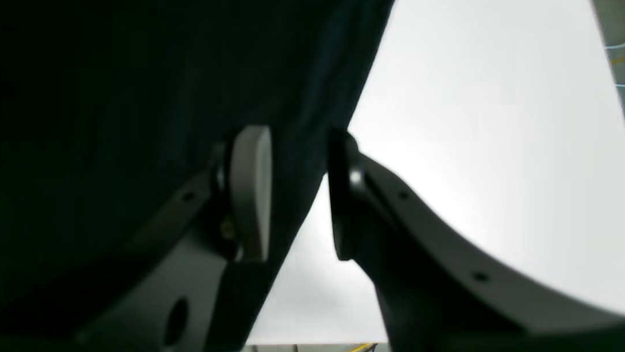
### Is it the surface at (x=177, y=238) or the spot at pixel (x=100, y=72) that's closer to the camera?
the surface at (x=177, y=238)

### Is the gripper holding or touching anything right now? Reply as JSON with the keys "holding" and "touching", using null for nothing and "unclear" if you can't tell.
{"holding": null, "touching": "unclear"}

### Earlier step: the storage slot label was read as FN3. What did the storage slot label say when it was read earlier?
FN3

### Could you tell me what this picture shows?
Two black gripper fingers are held apart over the edge of a dark, cloth-like item lying on a plain white surface.

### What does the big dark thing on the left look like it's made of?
Fabric, by the look of it

